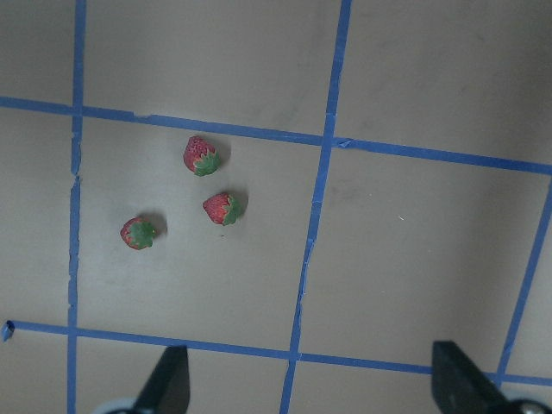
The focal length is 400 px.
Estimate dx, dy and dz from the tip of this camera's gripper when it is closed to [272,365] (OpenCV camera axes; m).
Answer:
(-0.018, 0.116, 0.282)

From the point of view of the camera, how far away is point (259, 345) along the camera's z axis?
43.7cm

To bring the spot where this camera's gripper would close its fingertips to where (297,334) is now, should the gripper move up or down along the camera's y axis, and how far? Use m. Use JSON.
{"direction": "down", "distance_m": 0.079}

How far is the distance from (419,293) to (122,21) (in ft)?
1.309

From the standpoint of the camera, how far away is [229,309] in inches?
16.85

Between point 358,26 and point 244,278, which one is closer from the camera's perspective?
point 358,26

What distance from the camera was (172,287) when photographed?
0.422 meters

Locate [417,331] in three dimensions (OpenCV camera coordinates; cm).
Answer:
(15.3, 13.4, 43.6)

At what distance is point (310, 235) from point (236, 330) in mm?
132

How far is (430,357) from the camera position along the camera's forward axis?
45.3cm

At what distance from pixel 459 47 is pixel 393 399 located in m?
0.379

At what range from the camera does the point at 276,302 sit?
42.7 cm

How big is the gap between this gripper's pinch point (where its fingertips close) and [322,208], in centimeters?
25.5

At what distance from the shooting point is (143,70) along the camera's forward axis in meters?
0.377

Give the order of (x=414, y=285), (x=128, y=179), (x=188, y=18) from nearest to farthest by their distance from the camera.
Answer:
(x=188, y=18), (x=128, y=179), (x=414, y=285)

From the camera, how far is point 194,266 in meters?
0.418

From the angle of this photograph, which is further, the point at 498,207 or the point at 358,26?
the point at 498,207

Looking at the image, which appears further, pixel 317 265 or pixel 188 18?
pixel 317 265

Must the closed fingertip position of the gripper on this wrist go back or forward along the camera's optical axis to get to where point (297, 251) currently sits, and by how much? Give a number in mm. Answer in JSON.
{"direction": "forward", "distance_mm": 255}

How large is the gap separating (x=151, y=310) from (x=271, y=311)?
128 millimetres

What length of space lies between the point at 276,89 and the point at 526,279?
0.329 meters

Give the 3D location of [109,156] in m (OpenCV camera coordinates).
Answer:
(-0.164, -0.051, 0.393)

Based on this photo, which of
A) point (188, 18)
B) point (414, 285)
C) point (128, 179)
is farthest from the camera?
point (414, 285)

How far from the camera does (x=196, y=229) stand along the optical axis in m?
0.410

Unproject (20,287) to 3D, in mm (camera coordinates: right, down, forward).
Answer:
(-270, 83, 419)

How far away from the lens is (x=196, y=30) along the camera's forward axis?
1.215 feet

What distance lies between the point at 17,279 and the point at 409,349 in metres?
0.425
